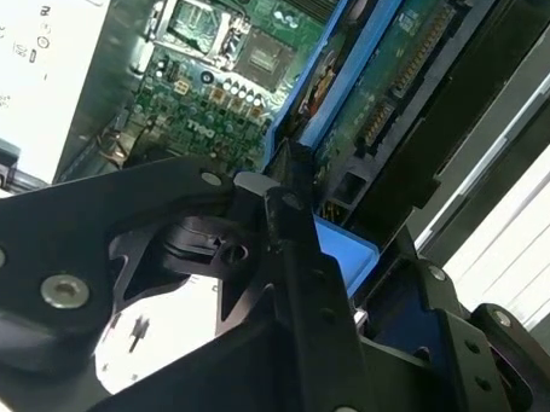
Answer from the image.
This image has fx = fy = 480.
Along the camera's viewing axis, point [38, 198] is 8.5cm out.
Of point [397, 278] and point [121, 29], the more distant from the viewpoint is point [121, 29].
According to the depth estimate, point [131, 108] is 44.5cm from the camera.
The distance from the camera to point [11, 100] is 29.6cm.
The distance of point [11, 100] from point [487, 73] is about 28.1cm.
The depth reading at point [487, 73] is 10.9cm.
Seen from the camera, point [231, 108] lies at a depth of 44.0cm.
